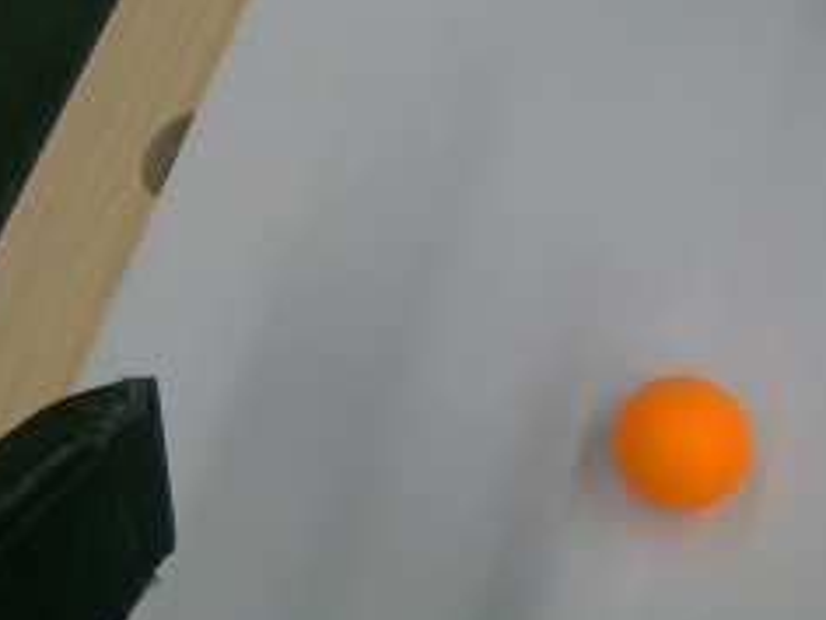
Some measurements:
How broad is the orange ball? 3.8 cm
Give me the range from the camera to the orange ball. 21.5 cm
